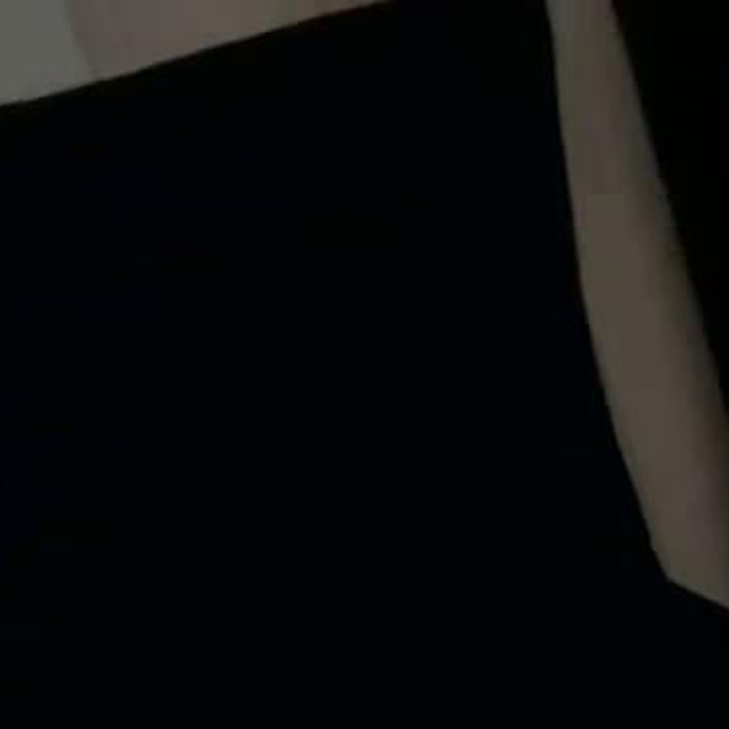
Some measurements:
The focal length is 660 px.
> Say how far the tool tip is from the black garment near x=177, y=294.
5.7 centimeters.
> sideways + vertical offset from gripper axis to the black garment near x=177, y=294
3.0 centimeters to the left and 2.0 centimeters up.
